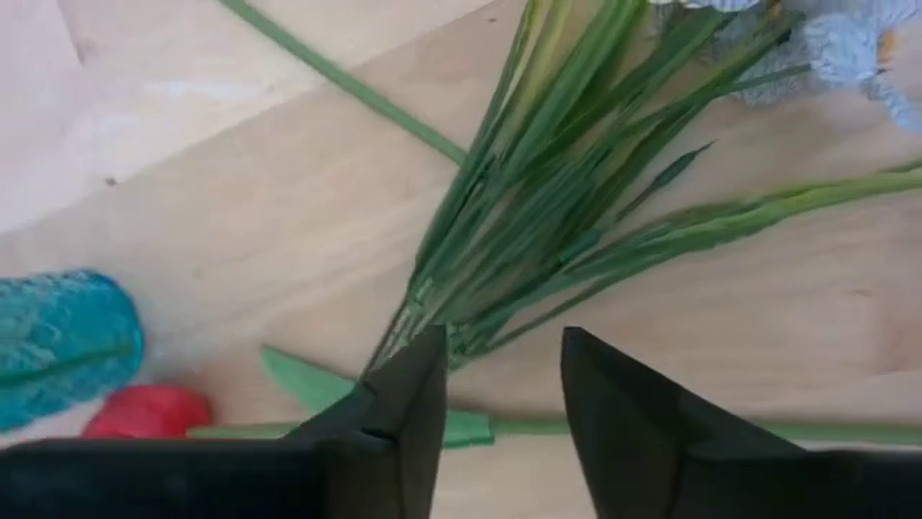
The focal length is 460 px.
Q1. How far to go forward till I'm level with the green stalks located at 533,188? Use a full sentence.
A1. For the fingertips to be even with the green stalks located at 533,188, the arm must advance 0.04 m.

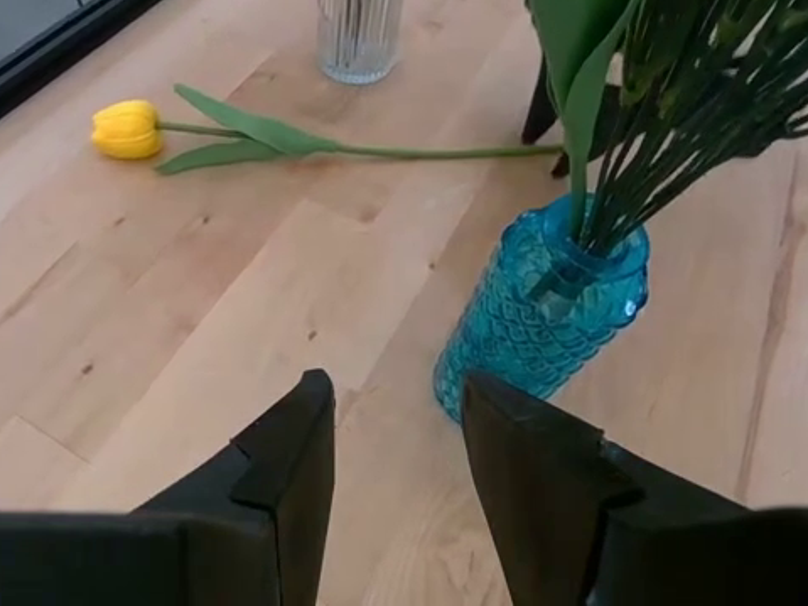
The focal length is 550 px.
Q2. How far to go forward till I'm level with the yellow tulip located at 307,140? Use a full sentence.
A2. For the fingertips to be even with the yellow tulip located at 307,140, the arm must advance 0.28 m.

